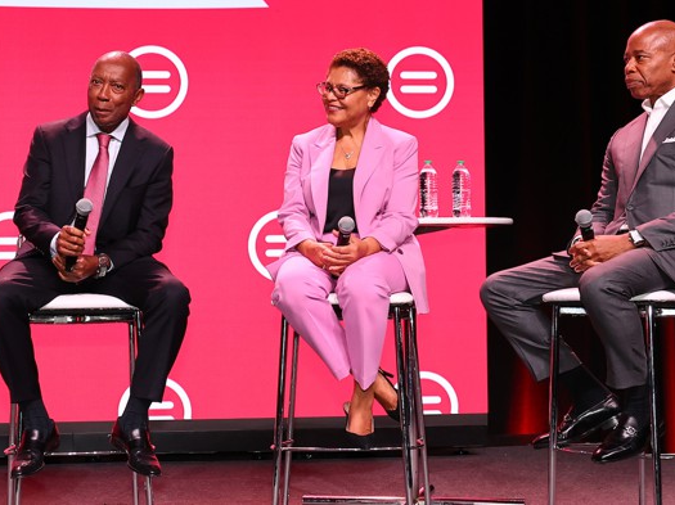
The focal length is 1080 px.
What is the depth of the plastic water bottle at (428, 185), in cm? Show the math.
Opposite edges: (429, 159), (429, 217)
True size ~ 26.3 cm
Apparent size = 217 - 159 = 58 px
Distance from the camera = focal length * true size / apparent size = 1080 * 26.3 / 58 = 489.7 cm
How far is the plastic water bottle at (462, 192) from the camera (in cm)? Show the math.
Opposite edges: (460, 160), (462, 217)
True size ~ 26.6 cm
Apparent size = sqrt((462 - 460)**2 + (217 - 160)**2) = 57 px
Distance from the camera = focal length * true size / apparent size = 1080 * 26.6 / 57 = 504.0 cm
